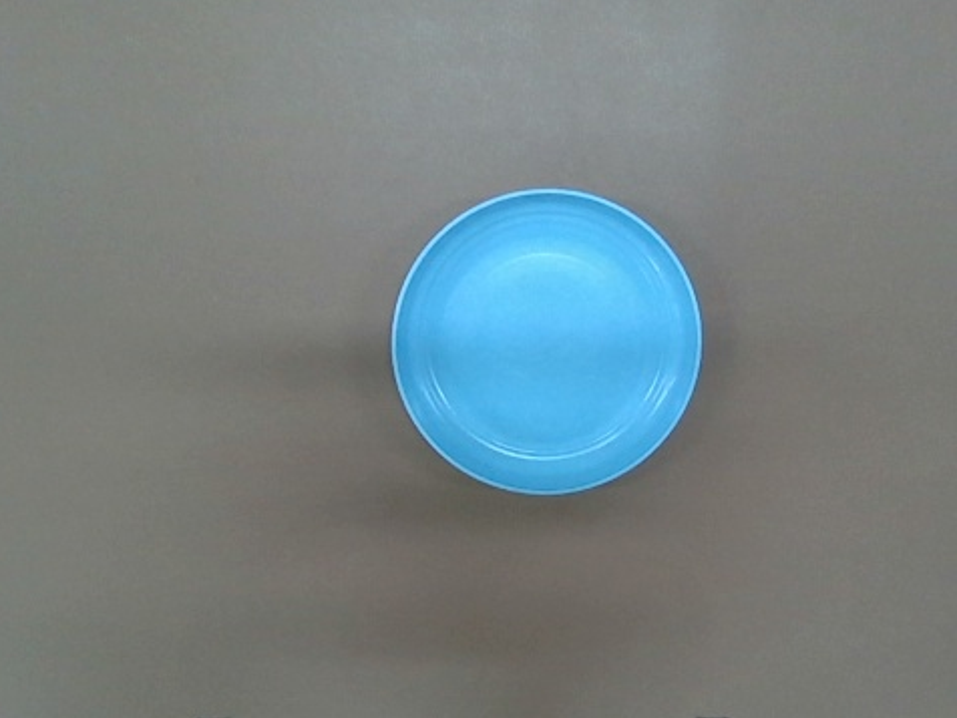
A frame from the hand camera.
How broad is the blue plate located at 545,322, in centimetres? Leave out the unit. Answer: 19.7
